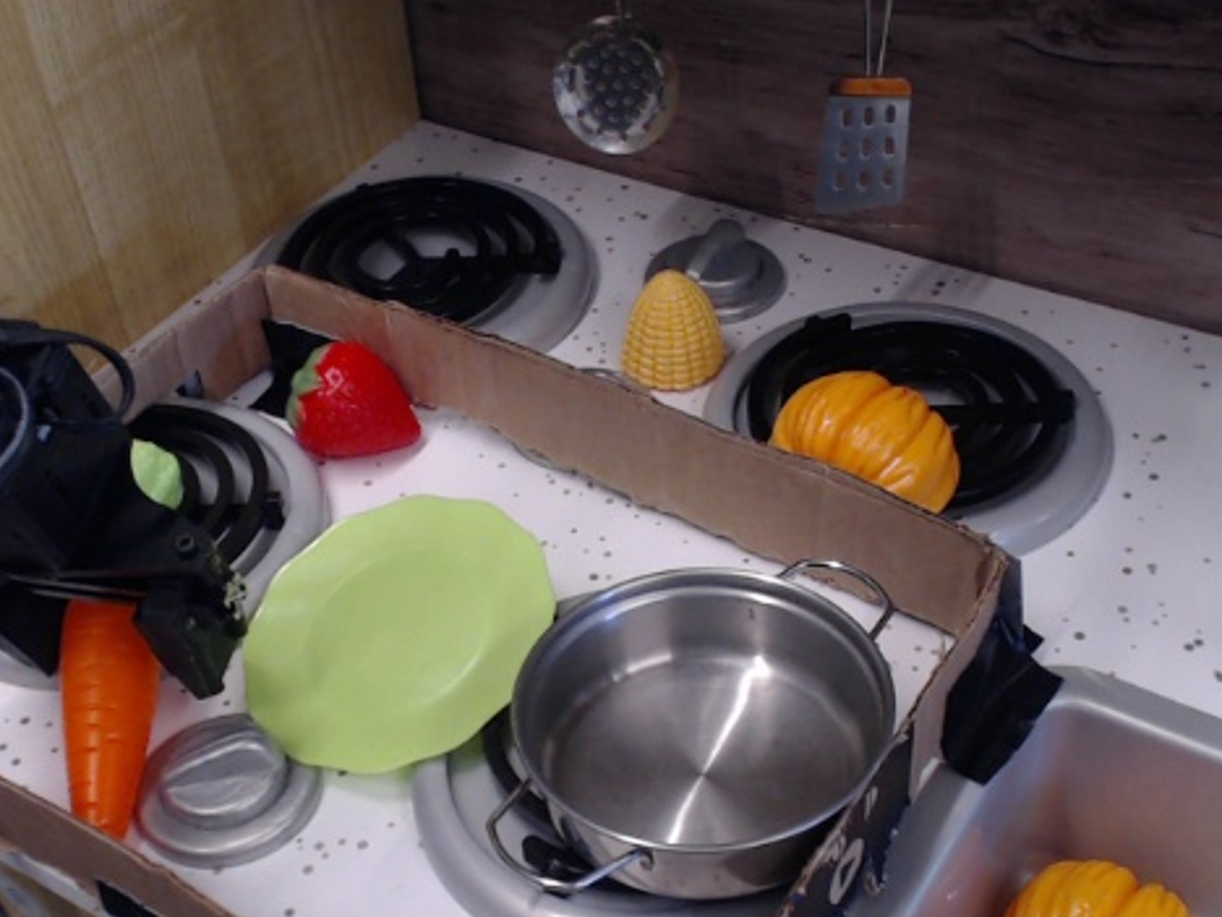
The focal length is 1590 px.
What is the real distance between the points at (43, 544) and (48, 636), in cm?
7.9
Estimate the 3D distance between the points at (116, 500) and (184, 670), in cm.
5.2
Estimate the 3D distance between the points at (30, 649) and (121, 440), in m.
0.079
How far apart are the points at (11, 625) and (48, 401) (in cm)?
8.9
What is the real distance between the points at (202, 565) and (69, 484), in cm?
4.1
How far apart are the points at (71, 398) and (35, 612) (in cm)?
8.8
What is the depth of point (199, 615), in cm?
42.9
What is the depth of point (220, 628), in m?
0.458
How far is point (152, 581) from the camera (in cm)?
42.0
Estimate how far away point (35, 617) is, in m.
0.469
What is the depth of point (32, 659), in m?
0.470
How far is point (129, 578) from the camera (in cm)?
43.1
